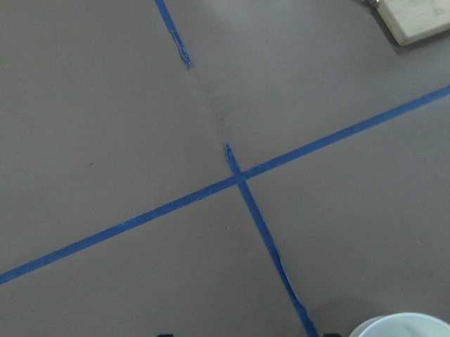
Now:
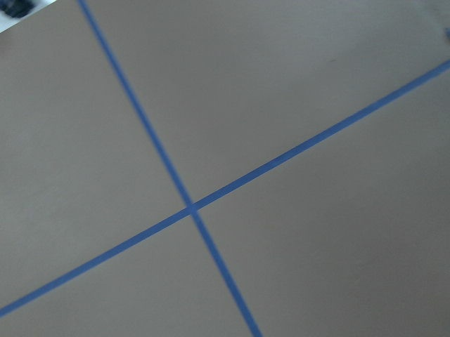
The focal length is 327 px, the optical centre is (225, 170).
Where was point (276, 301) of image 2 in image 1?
out of view
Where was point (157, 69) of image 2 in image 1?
out of view
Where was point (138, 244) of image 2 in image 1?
out of view
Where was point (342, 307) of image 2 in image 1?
out of view
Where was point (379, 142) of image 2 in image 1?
[142, 276]
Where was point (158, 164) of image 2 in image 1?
out of view
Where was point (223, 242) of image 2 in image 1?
out of view
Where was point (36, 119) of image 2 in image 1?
out of view
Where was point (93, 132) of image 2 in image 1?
out of view
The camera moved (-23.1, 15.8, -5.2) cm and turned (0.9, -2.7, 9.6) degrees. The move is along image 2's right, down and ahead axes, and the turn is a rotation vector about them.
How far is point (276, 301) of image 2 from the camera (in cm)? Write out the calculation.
In image 1: out of view, so can't triangulate
Estimated depth ≈ 35.9 cm
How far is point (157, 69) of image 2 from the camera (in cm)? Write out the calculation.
In image 1: out of view, so can't triangulate
Estimated depth ≈ 44.1 cm
